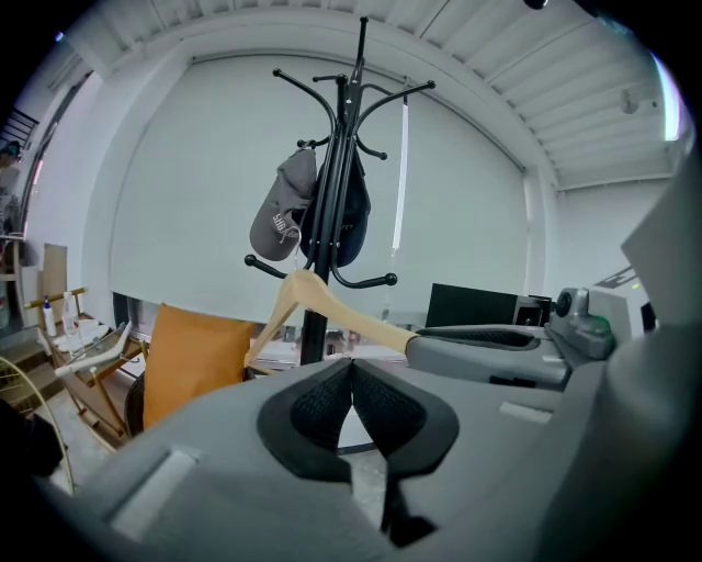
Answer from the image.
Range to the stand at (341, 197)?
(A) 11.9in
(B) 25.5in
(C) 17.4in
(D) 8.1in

A

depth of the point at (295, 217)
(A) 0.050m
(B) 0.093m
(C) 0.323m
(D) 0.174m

C

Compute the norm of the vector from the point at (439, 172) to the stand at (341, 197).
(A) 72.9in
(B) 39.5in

B

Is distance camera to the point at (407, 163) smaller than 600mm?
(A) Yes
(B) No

B

